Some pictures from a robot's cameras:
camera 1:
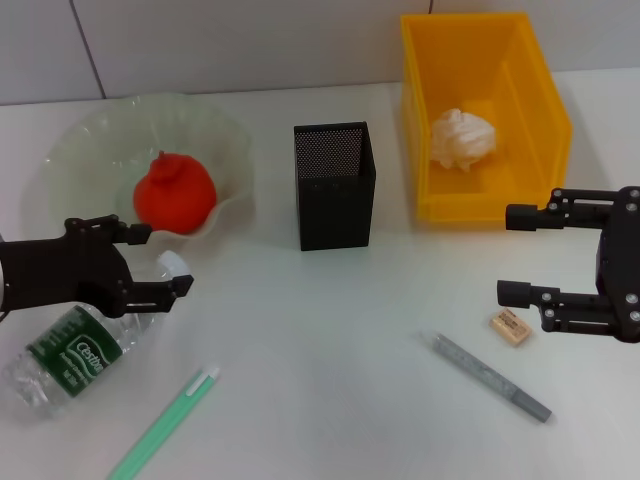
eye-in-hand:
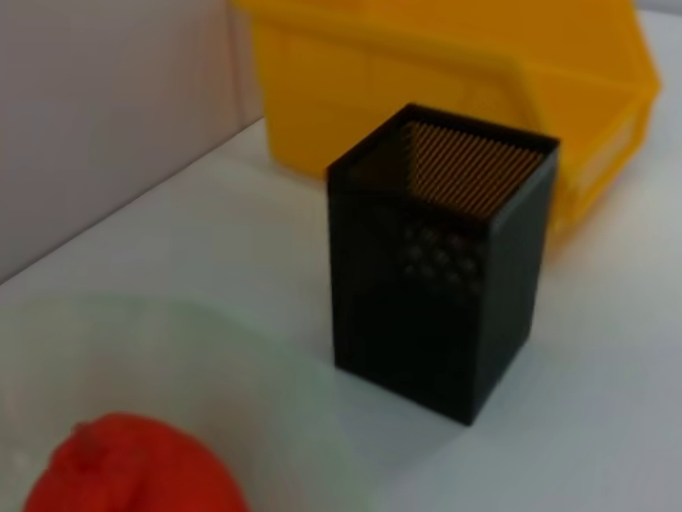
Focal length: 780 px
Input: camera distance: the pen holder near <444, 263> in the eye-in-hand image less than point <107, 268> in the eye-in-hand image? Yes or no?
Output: Yes
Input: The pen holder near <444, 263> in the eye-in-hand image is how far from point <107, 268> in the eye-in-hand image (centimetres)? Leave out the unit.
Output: 21.6
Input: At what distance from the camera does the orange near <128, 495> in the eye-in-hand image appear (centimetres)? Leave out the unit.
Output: 24.4
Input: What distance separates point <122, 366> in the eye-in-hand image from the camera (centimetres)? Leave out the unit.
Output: 32.9
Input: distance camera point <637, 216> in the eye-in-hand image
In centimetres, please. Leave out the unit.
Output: 47.5
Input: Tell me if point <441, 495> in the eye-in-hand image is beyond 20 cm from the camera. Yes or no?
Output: Yes
